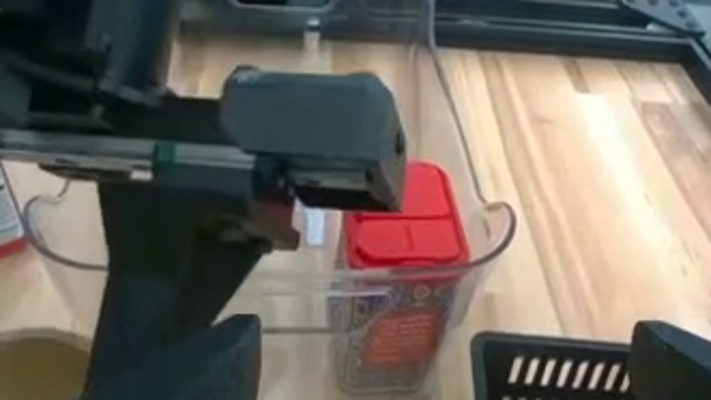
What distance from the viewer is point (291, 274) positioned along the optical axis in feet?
0.780

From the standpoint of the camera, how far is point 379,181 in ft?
0.473

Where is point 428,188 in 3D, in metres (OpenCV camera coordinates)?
(0.031, -0.005, 0.293)

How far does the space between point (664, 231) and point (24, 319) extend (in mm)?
356

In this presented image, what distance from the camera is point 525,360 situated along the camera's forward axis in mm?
282

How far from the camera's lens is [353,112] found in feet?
0.441

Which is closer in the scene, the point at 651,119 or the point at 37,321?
the point at 37,321

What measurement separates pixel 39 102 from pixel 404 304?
0.480ft

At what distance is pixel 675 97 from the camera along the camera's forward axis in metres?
0.533

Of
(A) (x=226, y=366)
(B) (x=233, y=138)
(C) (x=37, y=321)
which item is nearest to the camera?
(A) (x=226, y=366)

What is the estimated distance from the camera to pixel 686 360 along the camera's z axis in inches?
3.39

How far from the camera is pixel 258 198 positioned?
145 millimetres

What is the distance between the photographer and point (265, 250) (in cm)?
18.0

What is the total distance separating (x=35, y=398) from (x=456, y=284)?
13.9cm

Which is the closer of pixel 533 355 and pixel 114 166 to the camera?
pixel 114 166

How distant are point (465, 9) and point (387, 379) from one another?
0.387 metres

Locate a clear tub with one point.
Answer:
[381,297]

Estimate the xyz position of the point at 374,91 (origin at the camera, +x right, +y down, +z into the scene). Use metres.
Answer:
(0.004, -0.021, 0.135)
